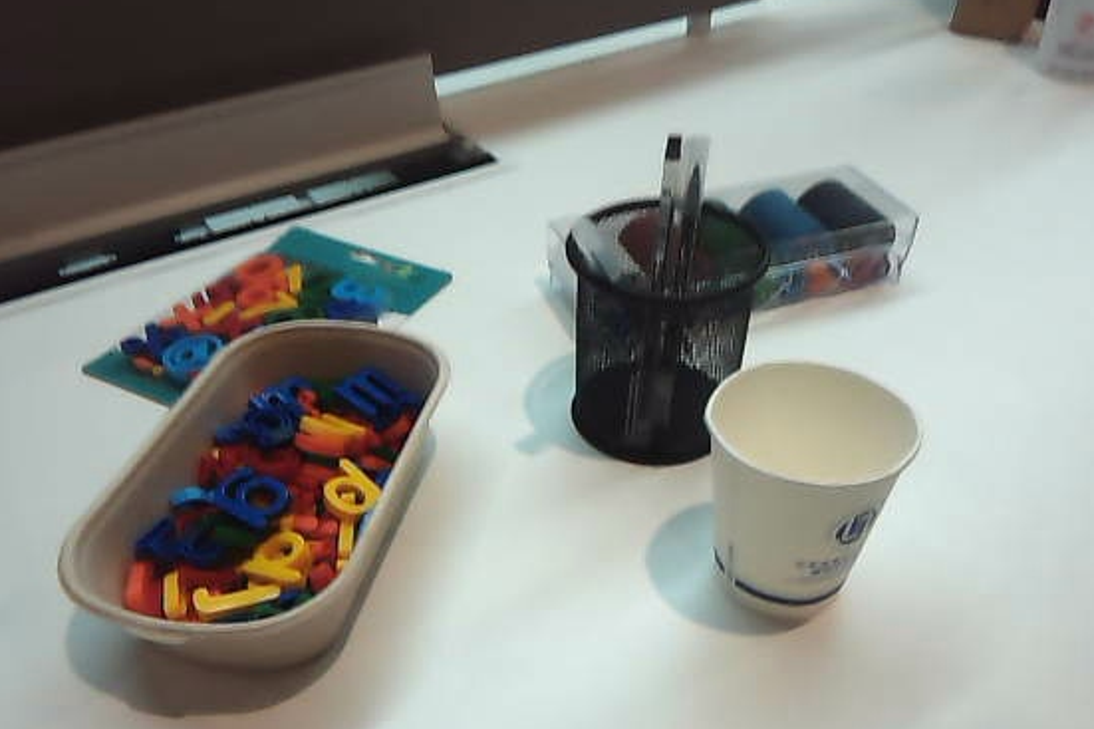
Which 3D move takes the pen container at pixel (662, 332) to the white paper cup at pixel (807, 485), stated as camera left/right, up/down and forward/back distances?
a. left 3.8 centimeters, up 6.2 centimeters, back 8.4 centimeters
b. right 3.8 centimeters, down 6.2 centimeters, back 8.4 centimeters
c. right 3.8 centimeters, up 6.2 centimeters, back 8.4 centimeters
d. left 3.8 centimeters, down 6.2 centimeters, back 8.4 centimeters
b

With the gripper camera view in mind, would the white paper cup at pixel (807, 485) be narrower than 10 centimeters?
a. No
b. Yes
b

